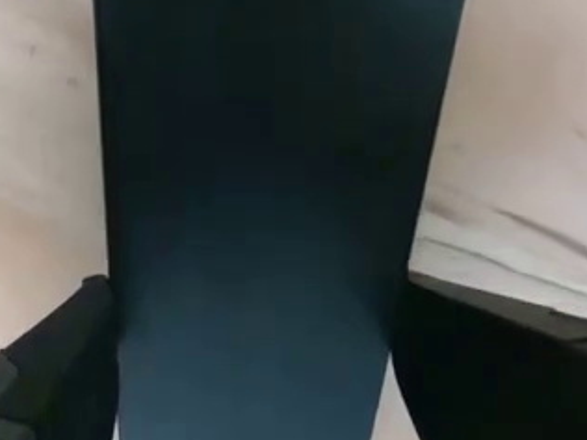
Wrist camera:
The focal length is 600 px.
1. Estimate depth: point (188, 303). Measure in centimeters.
10.1 centimeters
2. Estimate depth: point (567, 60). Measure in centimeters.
10.9 centimeters
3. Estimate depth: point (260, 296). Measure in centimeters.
10.2 centimeters
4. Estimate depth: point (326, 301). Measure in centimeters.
10.4 centimeters
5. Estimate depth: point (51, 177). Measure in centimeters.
10.9 centimeters
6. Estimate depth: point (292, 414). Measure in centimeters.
11.7 centimeters
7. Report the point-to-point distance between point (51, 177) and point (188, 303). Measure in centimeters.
3.7 centimeters
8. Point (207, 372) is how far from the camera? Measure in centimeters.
10.9 centimeters
